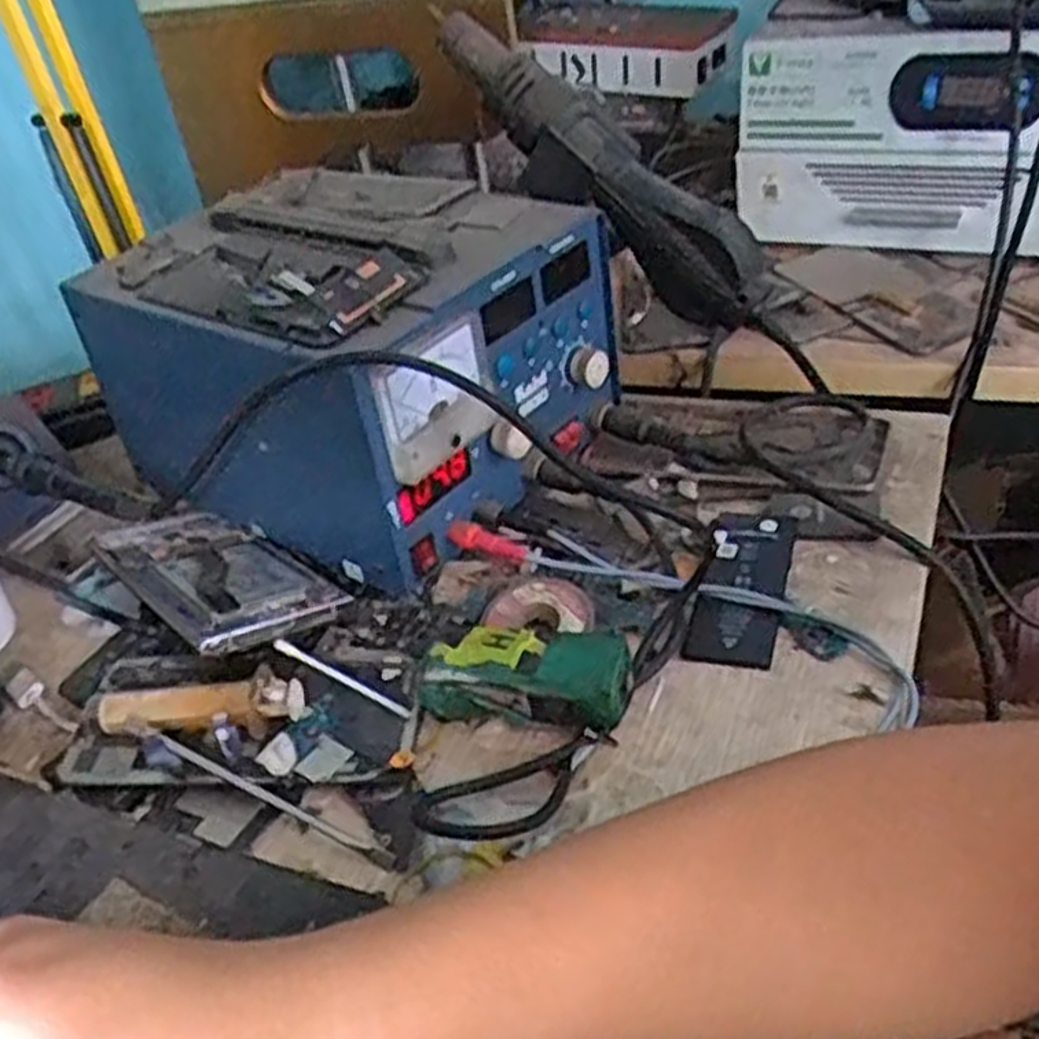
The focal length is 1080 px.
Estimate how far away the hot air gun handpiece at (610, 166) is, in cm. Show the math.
Opposite edges: (435, 8), (746, 319)
Actual size ≈ 23.7 cm
Size in pixels = √((746 − 435)² + (319 − 8)²) = 440 px
Distance = focal length × actual size ÷ size in pixels = 1080 × 23.7 ÷ 440 = 58.2 cm
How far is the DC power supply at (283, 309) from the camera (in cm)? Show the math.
Opposite edges: (74, 329), (616, 329)
Actual size ≈ 29.1 cm
Size in pixels = 616 − 74 = 542 px
Distance = focal length × actual size ÷ size in pixels = 1080 × 29.1 ÷ 542 = 58.0 cm
